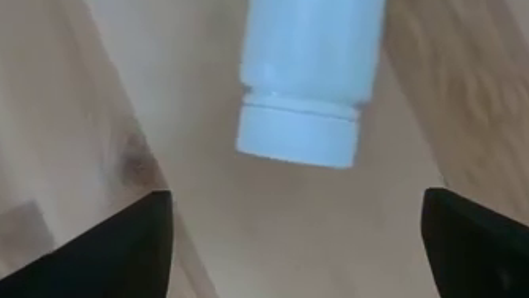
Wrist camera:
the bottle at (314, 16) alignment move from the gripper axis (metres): right by 0.005 and up by 0.035
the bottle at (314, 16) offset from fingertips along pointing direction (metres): 0.043
